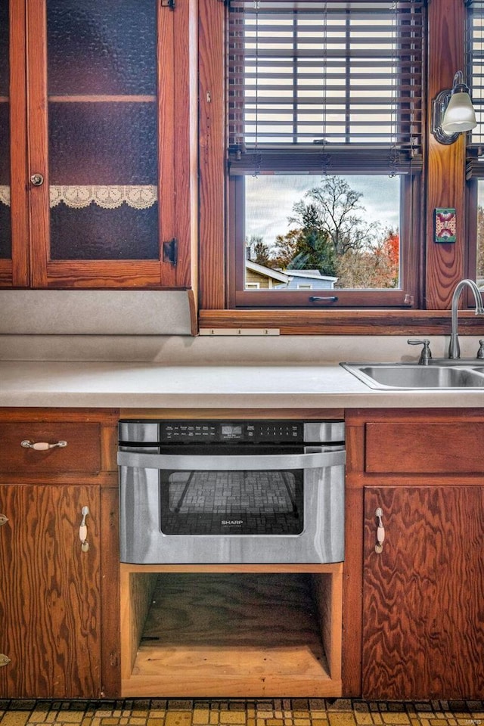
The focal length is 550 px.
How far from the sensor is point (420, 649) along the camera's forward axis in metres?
1.51

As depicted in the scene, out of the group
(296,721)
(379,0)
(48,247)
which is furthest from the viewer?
(379,0)

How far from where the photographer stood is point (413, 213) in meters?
2.15

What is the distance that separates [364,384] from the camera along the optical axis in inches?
62.6

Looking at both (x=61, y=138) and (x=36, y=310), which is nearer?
(x=61, y=138)

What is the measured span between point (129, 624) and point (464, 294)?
65.2 inches

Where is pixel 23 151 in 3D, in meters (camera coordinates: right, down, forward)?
(-0.68, -0.66, 1.72)

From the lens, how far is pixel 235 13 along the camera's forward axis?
6.82ft

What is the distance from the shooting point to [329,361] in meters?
2.07

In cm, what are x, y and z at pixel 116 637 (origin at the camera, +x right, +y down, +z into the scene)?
(-35, 76, 152)

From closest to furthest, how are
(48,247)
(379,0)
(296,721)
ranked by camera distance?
(296,721) < (48,247) < (379,0)

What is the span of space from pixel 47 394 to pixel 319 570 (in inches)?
34.3

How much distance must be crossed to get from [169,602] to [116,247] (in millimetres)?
1197

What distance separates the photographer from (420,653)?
1.51 metres

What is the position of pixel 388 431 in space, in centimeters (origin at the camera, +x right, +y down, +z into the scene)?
(39, 18, 148)

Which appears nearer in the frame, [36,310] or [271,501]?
[271,501]

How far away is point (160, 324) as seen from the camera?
2068 millimetres

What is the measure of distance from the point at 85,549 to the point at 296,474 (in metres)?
0.61

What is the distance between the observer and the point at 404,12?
2086 millimetres

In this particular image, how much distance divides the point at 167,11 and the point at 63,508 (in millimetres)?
1499

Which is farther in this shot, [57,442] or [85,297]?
[85,297]

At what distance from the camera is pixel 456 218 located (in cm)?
210

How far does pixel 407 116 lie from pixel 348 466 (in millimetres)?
1451
